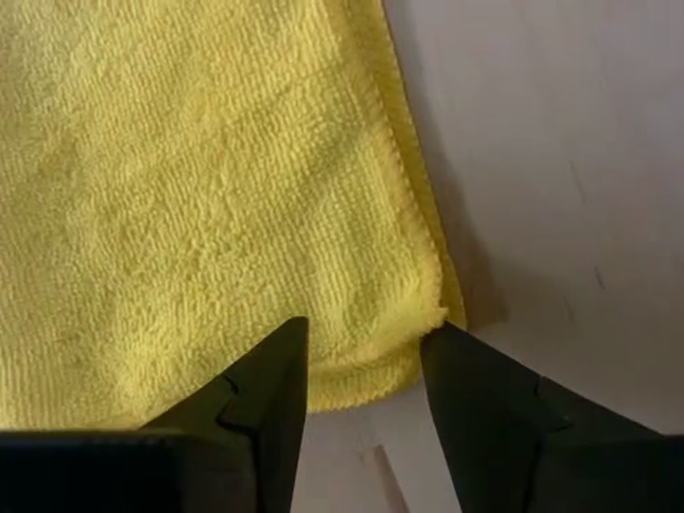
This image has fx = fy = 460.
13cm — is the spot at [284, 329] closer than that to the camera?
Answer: Yes.
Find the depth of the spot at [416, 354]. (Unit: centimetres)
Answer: 12.1cm.
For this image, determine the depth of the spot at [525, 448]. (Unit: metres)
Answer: 0.063m.
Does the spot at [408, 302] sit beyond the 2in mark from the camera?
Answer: Yes.
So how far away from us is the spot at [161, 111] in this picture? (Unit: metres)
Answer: 0.133m.
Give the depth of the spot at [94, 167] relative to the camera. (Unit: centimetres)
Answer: 14.1cm.
